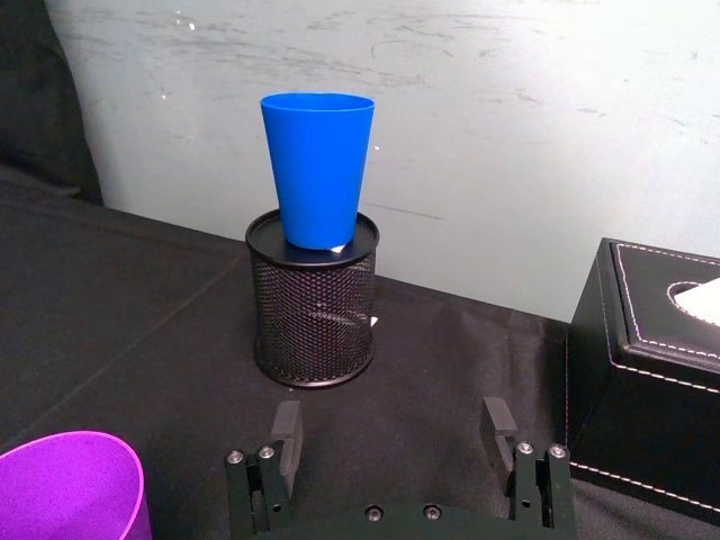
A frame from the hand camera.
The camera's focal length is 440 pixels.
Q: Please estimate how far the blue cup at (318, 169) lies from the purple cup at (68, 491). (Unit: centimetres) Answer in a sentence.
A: The actual distance between the blue cup at (318, 169) and the purple cup at (68, 491) is close to 17.7 centimetres.
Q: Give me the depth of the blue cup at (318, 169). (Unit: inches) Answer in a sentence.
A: The estimated depth of the blue cup at (318, 169) from the camera is 9.2 inches.
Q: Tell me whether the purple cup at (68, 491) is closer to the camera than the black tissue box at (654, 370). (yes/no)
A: Yes
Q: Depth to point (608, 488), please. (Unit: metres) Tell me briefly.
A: Point (608, 488) appears at a camera distance of 0.244 metres.
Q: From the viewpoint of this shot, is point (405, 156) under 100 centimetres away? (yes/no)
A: Yes
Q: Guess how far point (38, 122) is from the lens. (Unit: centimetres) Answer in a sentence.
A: The estimated depth of point (38, 122) from the camera is 67.9 centimetres.
